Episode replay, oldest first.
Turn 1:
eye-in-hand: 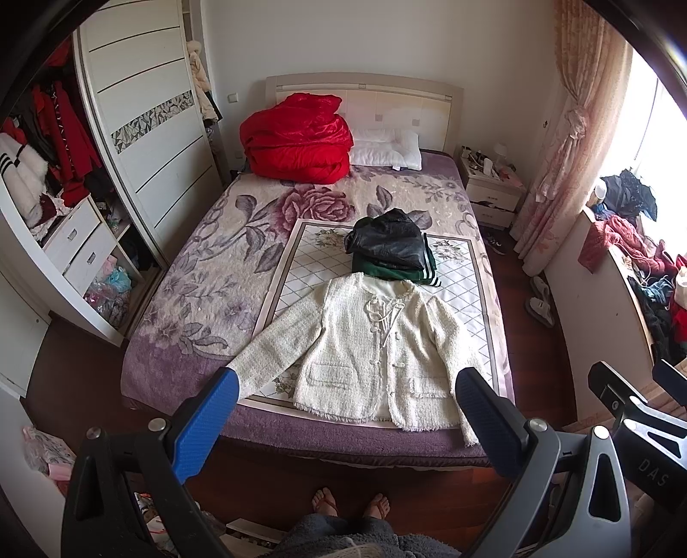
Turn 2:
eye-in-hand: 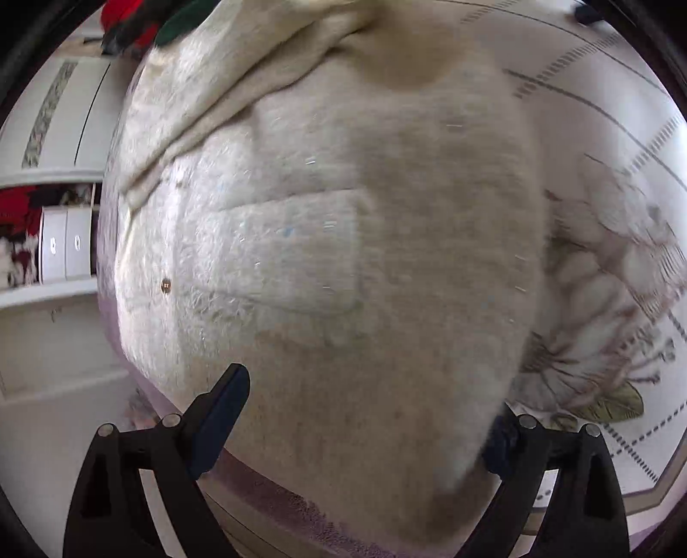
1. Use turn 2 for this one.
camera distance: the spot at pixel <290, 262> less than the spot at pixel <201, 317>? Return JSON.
{"estimate": true}
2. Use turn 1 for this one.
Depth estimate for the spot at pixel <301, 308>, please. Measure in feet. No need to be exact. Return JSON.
{"estimate_ft": 3}
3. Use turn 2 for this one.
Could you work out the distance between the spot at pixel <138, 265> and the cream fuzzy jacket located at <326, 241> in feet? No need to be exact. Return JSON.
{"estimate_ft": 1}
